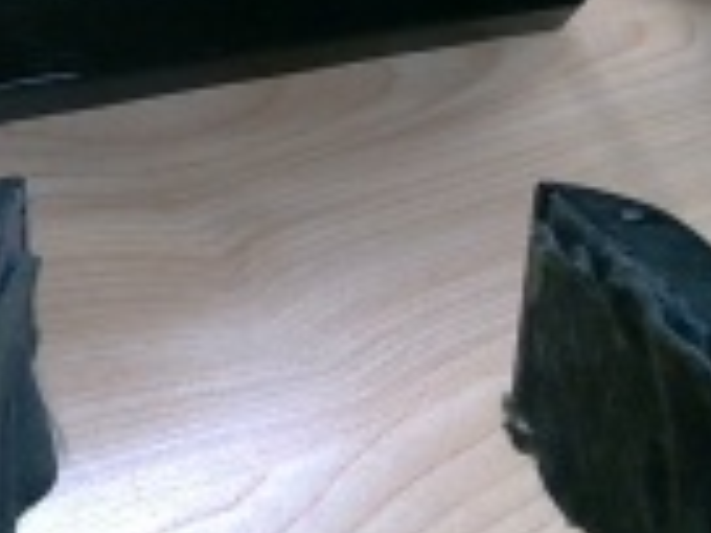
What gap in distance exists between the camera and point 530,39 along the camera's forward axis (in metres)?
0.376

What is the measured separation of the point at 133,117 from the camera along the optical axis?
0.259 metres

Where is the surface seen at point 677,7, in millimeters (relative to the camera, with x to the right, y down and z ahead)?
(117, -97, 445)

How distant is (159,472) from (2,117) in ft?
0.278

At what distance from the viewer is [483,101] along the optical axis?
34.1 cm

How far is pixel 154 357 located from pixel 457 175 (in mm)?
119

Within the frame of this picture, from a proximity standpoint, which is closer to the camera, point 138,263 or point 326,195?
point 138,263

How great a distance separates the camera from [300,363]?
0.247 metres

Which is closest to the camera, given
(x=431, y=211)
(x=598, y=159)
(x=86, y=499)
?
(x=86, y=499)

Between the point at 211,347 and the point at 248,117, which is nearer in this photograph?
the point at 211,347

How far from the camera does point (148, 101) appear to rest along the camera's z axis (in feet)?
0.869

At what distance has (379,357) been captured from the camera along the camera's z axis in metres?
0.261

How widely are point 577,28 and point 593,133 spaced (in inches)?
1.99

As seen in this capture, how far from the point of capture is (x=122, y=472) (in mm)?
207

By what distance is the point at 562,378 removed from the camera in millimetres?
104

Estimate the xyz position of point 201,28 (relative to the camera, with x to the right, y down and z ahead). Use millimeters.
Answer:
(-38, -58, 274)

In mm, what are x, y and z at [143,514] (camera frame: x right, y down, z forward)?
(-39, 46, 205)

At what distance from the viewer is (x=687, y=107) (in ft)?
1.328

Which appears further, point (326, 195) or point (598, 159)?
point (598, 159)

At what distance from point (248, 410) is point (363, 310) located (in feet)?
0.150

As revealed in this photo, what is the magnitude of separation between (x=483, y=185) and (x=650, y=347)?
9.10 inches

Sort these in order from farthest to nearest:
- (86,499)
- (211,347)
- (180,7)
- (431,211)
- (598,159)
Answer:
(598,159), (431,211), (180,7), (211,347), (86,499)

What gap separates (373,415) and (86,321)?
6.7 cm
